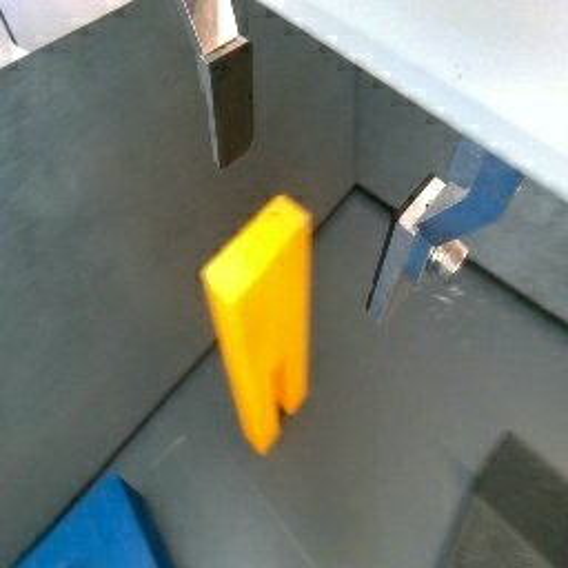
In this picture, how far from the camera is the surface at <520, 524>? Report lengths in m. A rough figure will do.
Answer:
0.23 m
From this vantage point, how far off is the surface at <112, 345>? Report lengths in m. A rough figure will do.
Answer:
0.26 m
Measured from the camera, is the surface at <513, 249> farther than the surface at <222, 265>?
Answer:
yes
How far off is the surface at <189, 196> from whoever took this picture? Report lengths in m. A rough figure will do.
Answer:
0.30 m
How far apart are the surface at <112, 345> and the surface at <513, 249> in real space, point to point? Report lengths in m. A rough figure will do.
Answer:
0.35 m
Where along the depth axis is the surface at <416, 382>, counting from the camera? Report lengths in m. A rough figure will do.
Answer:
0.29 m
